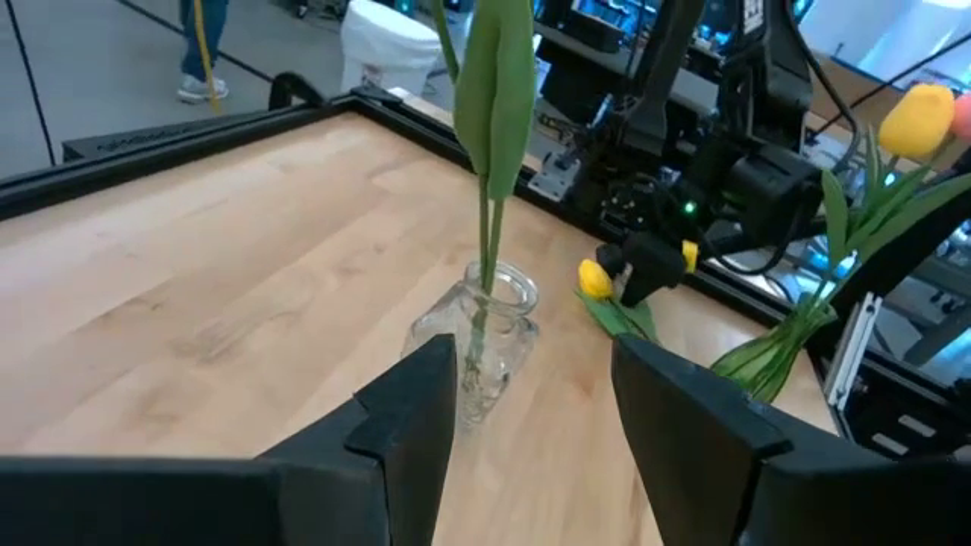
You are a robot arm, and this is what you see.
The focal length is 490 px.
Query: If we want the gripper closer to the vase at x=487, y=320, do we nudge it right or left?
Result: left
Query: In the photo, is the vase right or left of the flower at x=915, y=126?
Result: left
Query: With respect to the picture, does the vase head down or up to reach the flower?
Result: up
